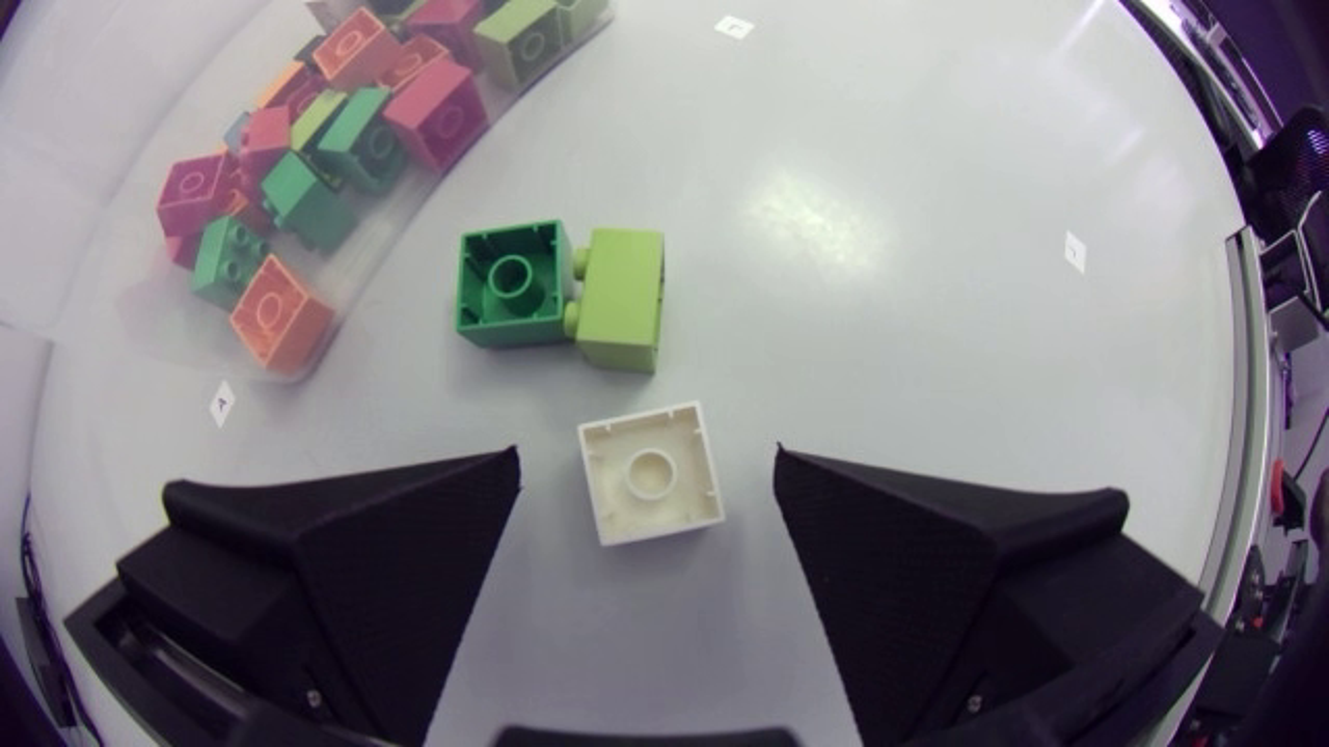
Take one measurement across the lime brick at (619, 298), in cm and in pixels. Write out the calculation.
Actual span ≈ 2.1 cm
Edges: (578, 296), (661, 302)
Span in the image = sqrt((661 - 578)^2 + (302 - 296)^2) = 83 px
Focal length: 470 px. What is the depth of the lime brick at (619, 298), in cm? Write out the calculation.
Distance from the camera = focal length * actual span / span in the image = 470 * 2.1 / 83 = 11.9 cm
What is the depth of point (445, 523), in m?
0.07
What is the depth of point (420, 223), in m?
0.16
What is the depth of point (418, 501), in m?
0.07
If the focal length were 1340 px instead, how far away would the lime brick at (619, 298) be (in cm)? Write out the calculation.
Distance from the camera = focal length * actual span / span in the image = 1340 * 2.1 / 83 = 33.9 cm
